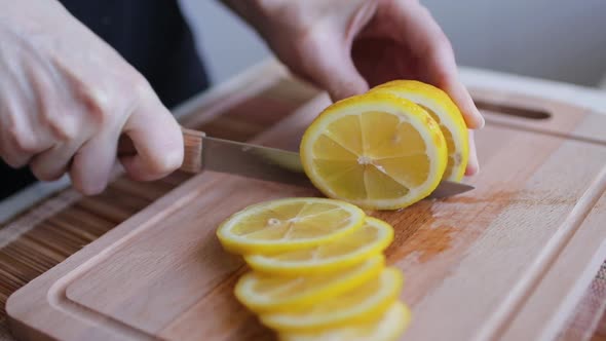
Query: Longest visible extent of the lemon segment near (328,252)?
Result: About 5.7 centimetres.
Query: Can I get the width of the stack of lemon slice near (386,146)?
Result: About 5.4 centimetres.
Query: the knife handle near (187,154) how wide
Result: About 1.9 centimetres.
